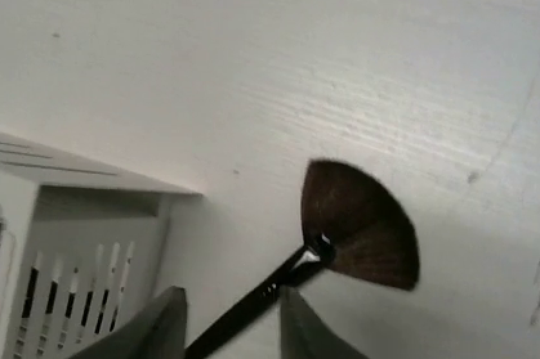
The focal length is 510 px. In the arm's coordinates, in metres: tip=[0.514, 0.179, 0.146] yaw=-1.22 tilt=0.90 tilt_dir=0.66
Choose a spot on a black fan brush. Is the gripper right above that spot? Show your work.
Black fan brush: at (358, 229)
Where the gripper would land: (325, 266)
Offset right in the image ≈ 0.017 m
Offset up in the image ≈ 0.019 m
Image right, in the arm's axes = (cos(yaw), sin(yaw)) = (cos(-1.22), sin(-1.22)) = (0.344, -0.939)
Image up, in the arm's axes = (-sin(yaw), cos(yaw)) = (0.939, 0.344)
Move = offset right × image right + offset up × image up = 0.017 × (0.344, -0.939) + 0.019 × (0.939, 0.344) = (0.024, -0.009) m
Goal = tip + move = (0.514, 0.179) + (0.024, -0.009) = (0.538, 0.170) m
Length of the move = √(0.024² + (-0.009)²) = 0.026 m
Lined up (within 0.02 m)? 0.026 ≥ 0.02, so no
